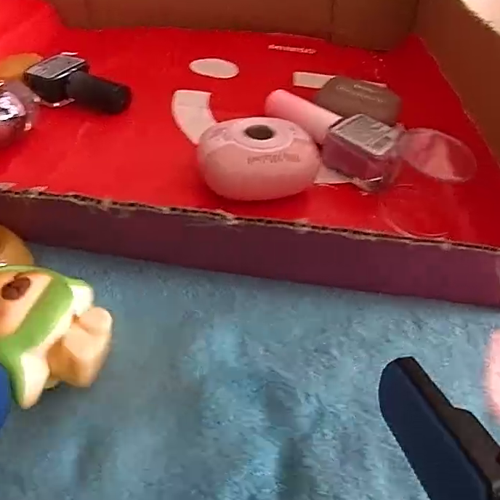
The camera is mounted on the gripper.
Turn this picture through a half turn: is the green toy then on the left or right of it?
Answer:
Right.
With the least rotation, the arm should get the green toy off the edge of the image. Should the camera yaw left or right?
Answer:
Right.
